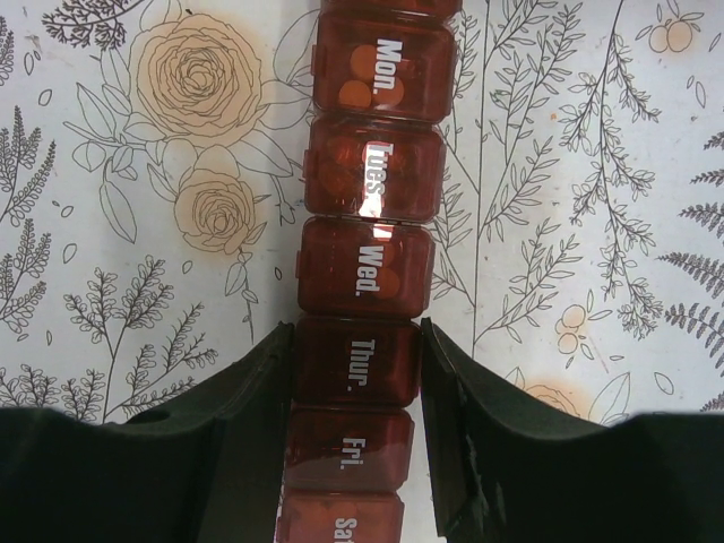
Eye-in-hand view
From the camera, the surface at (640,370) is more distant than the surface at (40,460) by 13.6 cm.
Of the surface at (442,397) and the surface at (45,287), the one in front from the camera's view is the surface at (442,397).
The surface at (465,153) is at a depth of 15.2 cm.
